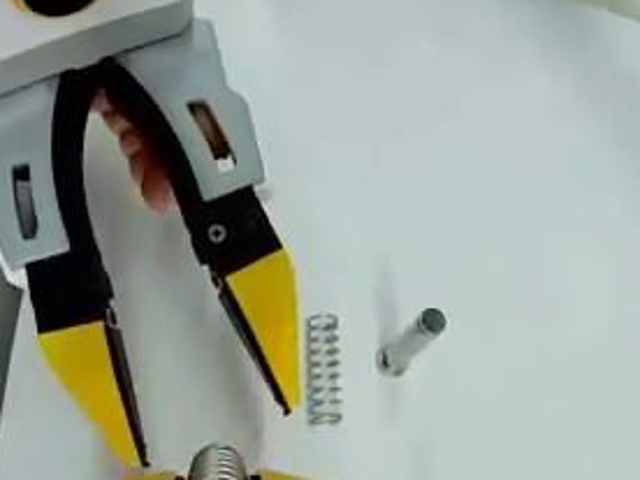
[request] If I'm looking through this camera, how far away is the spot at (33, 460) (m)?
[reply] 0.186
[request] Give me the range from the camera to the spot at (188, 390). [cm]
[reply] 21.8
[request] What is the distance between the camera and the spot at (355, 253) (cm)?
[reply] 27.0
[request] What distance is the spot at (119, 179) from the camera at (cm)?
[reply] 27.3
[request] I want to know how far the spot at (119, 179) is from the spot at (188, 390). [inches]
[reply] 5.3
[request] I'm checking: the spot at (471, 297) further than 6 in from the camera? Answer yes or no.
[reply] yes
